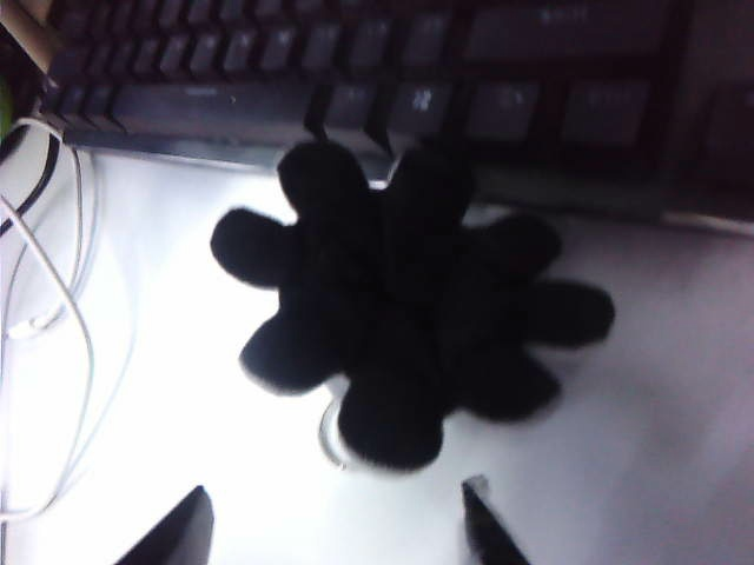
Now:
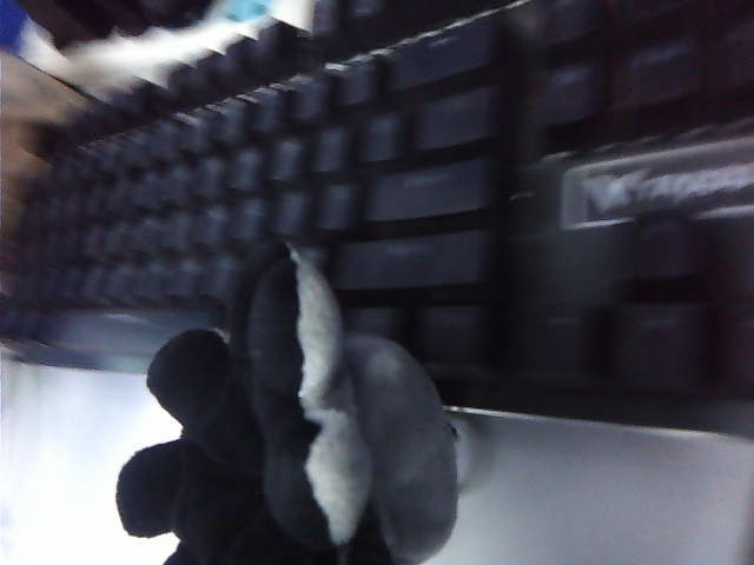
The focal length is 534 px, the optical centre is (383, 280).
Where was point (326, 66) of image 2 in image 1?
out of view
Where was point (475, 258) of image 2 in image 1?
[659, 26]
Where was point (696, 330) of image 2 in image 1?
out of view
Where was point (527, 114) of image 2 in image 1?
out of view
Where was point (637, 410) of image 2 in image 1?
out of view
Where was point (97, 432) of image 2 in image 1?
[163, 223]
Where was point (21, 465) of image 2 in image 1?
[83, 249]
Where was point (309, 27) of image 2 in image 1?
out of view
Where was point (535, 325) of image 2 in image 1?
[722, 108]
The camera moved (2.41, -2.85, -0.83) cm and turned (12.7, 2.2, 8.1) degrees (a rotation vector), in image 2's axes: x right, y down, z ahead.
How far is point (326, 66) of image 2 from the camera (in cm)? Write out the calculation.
In image 1: out of view, so can't triangulate
Depth by eye ~ 17.4 cm
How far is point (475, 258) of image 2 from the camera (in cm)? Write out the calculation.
In image 1: (659, 26)
Lens distortion: small
Corrected for the turn = (659, 26) rotated by (-12.7, -2.2, -8.1) degrees = (586, 131)
Disparity in y = 131 - 258 = -127 px
Pixels from centre = 131 - 280 = -149 px
Depth = (focal length * move down - pixels from centre * move ahead) / disparity = (534 * (-2.85) - (-149) * (-0.83)) / (-127) = (-1521.9 - 123.67) / (-127) = -1645.57 / (-127) = 13.0 cm
